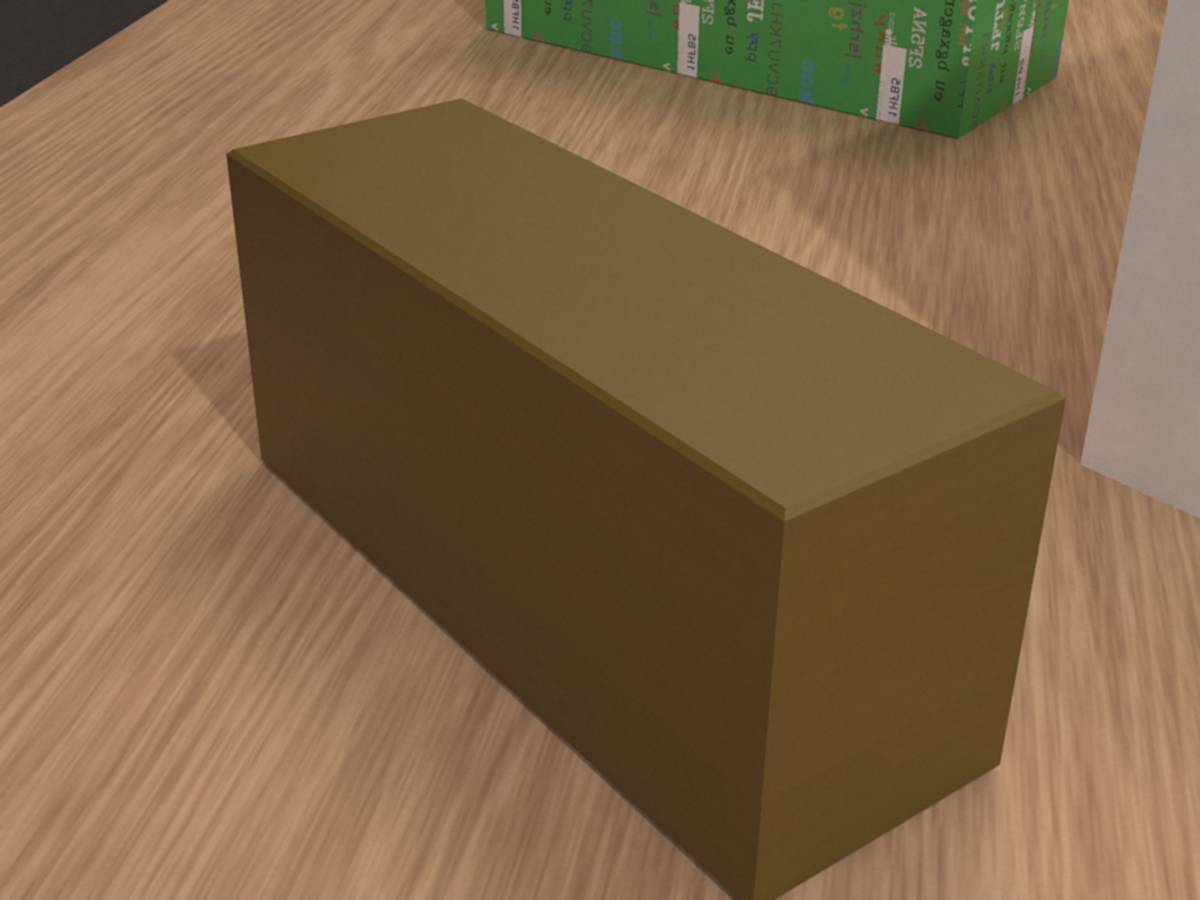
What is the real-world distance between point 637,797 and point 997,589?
0.184 feet

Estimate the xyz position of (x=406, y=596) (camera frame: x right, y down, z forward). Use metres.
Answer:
(-0.032, 0.024, 0.263)

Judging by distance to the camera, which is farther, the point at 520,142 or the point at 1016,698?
the point at 520,142

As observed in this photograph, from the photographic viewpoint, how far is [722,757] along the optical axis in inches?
7.82

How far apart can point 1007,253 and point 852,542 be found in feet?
0.720

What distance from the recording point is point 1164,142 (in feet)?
0.871

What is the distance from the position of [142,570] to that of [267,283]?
52mm

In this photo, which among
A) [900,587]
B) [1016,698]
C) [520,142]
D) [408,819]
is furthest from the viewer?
[520,142]

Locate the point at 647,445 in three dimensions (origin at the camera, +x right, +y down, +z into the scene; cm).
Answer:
(0.6, -0.1, 19.1)

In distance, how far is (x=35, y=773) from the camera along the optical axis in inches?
8.91

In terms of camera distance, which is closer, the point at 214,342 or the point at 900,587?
the point at 900,587

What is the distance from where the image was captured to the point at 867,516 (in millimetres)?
183

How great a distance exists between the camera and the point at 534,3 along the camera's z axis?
0.519 metres

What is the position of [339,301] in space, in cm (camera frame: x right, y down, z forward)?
(-4.0, -2.3, 24.9)

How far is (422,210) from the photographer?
245mm

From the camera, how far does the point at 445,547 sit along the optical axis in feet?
0.803

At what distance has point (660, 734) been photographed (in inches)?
8.24

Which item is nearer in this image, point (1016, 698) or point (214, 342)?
point (1016, 698)

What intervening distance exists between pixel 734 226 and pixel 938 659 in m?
0.207

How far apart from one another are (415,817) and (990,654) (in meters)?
0.080

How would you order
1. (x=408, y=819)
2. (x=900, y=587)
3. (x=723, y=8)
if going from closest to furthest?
(x=900, y=587) → (x=408, y=819) → (x=723, y=8)

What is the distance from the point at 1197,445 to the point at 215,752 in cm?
17.2

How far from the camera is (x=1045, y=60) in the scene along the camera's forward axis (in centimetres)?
48.5
